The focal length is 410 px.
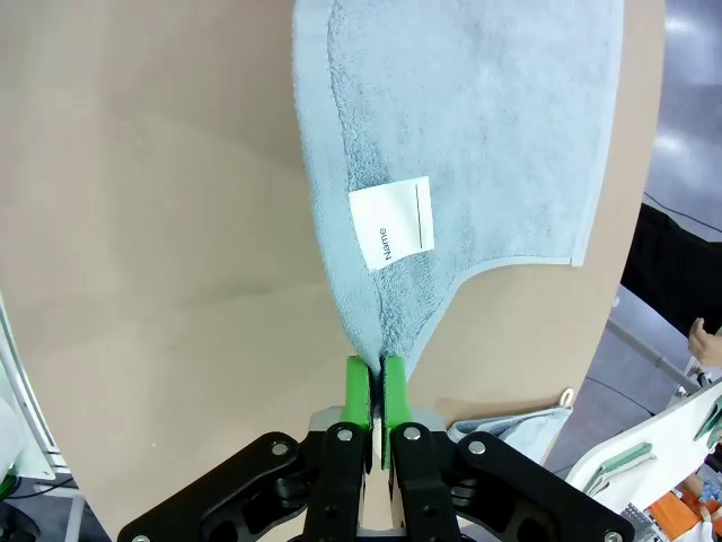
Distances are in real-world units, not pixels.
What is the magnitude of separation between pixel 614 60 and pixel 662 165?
5.918 feet

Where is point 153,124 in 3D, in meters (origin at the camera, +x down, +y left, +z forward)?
(-0.095, 0.128, 0.217)

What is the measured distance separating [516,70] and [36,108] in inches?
13.25

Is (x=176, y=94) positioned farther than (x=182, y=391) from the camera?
No

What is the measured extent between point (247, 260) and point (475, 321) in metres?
0.20

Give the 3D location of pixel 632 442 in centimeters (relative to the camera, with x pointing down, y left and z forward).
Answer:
(32.0, -52.8, 63.4)

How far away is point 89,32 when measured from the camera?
17.7 centimetres

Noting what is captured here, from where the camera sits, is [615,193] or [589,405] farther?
[589,405]

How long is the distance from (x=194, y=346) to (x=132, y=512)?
0.777 ft

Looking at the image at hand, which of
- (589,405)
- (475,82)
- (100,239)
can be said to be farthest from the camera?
(589,405)

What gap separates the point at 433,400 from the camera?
1.250 feet

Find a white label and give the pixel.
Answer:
(390, 223)

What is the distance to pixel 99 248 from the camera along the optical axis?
235 mm

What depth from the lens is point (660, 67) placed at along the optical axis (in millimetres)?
307

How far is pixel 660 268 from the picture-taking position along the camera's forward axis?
89.4 centimetres

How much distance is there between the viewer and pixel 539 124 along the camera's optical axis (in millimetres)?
291

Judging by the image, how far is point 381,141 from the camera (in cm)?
25.2

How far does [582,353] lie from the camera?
1.431 feet
